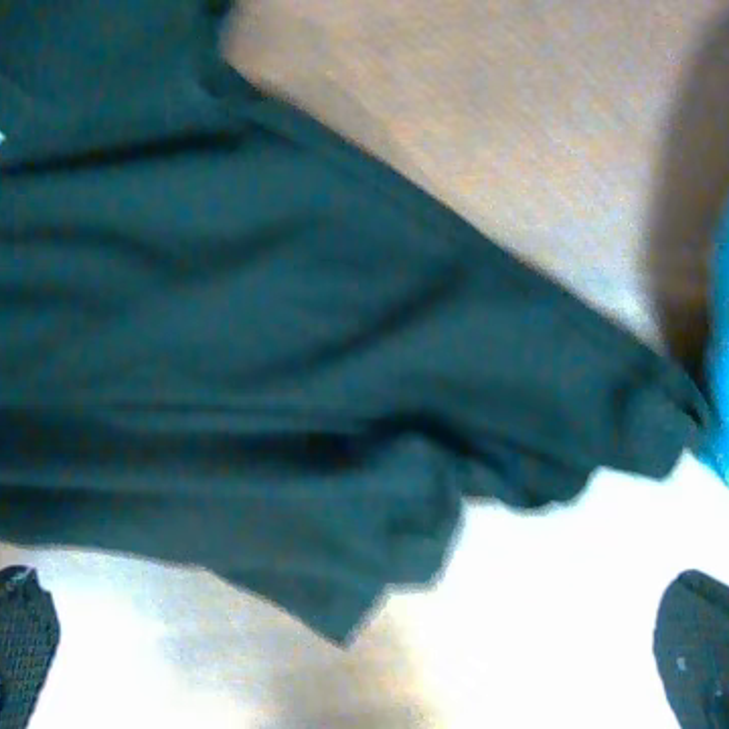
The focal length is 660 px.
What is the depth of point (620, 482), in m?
0.383
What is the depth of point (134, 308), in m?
0.363
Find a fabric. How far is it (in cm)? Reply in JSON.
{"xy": [108, 320], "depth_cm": 36.4}
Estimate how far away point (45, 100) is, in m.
0.340
